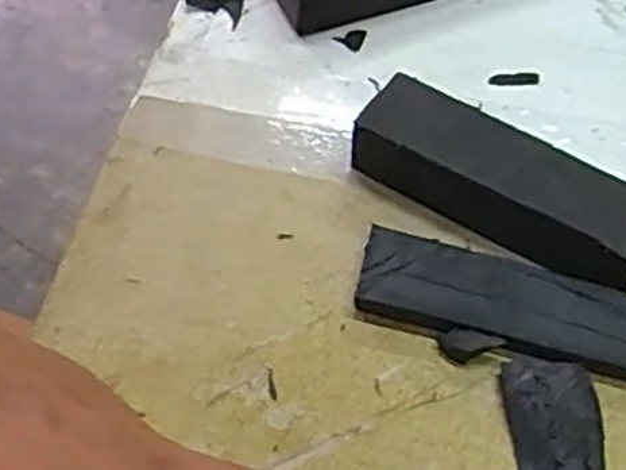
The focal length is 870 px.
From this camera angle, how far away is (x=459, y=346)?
21.9 cm

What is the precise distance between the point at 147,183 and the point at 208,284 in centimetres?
3.9

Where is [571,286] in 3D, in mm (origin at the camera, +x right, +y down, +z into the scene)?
(66, 13, 223)

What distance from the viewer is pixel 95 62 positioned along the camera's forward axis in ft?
3.969

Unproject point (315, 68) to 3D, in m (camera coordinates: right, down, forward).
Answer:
(0.001, -0.054, 0.281)

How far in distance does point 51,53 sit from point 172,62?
1.021m

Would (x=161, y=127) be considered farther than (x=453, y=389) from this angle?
Yes

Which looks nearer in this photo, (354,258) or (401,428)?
(401,428)

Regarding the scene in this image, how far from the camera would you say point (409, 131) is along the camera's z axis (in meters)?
0.234

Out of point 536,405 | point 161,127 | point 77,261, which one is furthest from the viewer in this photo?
point 161,127

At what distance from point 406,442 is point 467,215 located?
0.065 meters

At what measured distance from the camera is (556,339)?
0.217 meters

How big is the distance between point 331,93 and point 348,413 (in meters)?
0.108

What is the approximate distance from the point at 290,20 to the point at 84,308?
0.123 metres

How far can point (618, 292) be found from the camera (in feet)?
0.725

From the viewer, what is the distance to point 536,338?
0.715ft

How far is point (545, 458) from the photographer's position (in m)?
0.204

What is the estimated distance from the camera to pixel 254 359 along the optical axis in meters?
0.220

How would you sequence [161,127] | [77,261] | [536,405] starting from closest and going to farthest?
[536,405]
[77,261]
[161,127]

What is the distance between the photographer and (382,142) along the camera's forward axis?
0.778ft

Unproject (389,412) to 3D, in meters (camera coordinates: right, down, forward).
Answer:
(0.019, 0.043, 0.213)

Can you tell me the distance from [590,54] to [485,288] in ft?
0.345
